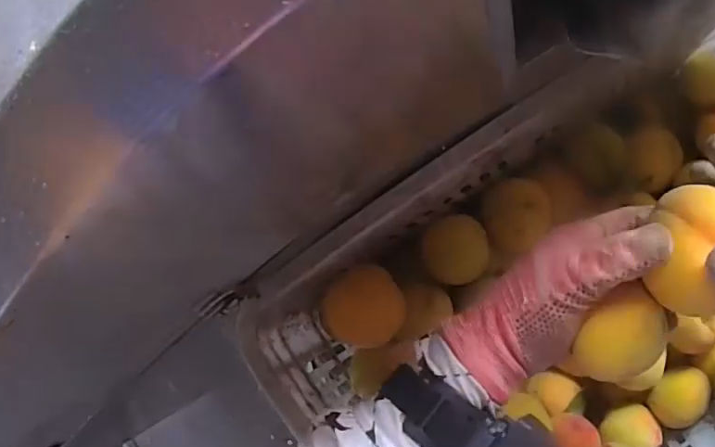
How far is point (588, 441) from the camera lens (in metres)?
0.462

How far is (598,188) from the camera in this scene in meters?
0.502

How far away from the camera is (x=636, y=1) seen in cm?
29.0

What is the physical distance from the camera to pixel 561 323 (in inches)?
11.31

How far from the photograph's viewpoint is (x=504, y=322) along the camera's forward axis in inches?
11.63

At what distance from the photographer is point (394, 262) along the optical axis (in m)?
0.528

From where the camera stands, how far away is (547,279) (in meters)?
0.286

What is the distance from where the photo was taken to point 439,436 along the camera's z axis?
298 mm

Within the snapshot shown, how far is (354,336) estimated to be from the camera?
20.39 inches
